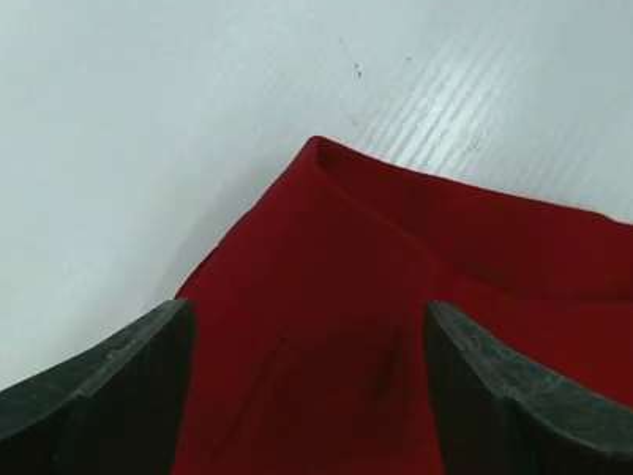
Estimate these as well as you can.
[request] Camera-to-red cloth @ (343, 395) range? Measure in cm.
[reply] 18.2
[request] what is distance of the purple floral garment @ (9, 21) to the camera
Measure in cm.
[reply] can't see any purple floral garment
[request] Guess how far the surface at (149, 431) is from the lens. Measure in cm.
[reply] 11.6
